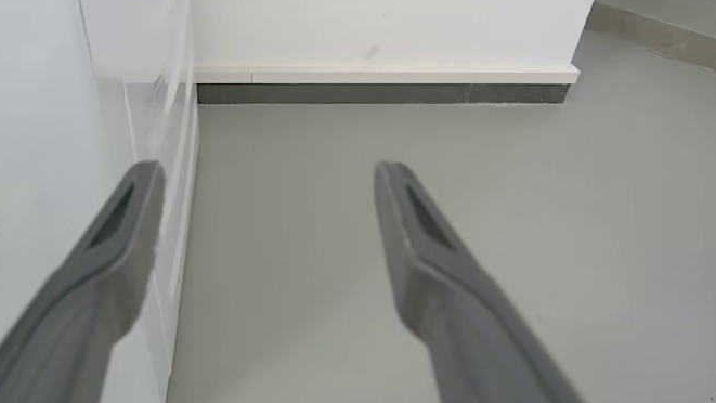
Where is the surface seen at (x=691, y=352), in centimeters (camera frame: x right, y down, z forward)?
(37.6, 17.0, 69.0)

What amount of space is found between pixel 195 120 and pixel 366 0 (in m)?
0.349

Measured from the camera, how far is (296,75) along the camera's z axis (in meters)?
0.940

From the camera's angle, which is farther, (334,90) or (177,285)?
(334,90)

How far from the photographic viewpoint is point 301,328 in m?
0.648

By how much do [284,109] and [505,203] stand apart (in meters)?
0.412

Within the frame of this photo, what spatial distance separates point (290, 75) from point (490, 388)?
0.910m

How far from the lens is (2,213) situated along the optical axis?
303 millimetres

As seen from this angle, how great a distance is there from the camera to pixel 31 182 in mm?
290

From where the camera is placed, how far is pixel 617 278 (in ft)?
2.501

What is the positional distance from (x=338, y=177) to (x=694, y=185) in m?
0.557

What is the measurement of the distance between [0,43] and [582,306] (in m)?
0.694

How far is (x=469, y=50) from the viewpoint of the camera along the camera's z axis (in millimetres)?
967

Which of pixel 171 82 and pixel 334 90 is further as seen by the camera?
pixel 334 90

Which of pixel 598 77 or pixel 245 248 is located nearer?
pixel 245 248

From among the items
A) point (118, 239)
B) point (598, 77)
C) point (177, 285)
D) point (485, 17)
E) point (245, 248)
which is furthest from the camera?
point (598, 77)

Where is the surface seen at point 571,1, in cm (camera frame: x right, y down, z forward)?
(35.7, -33.9, 93.9)

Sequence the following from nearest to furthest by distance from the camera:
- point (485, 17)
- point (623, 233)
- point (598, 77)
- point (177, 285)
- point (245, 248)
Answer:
point (177, 285) < point (245, 248) < point (623, 233) < point (485, 17) < point (598, 77)

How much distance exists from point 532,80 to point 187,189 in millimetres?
655

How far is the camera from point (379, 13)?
0.893m

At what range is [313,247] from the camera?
2.435 ft

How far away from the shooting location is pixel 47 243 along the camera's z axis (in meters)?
0.327

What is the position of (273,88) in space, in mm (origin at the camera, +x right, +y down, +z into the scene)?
(-155, -210, 963)
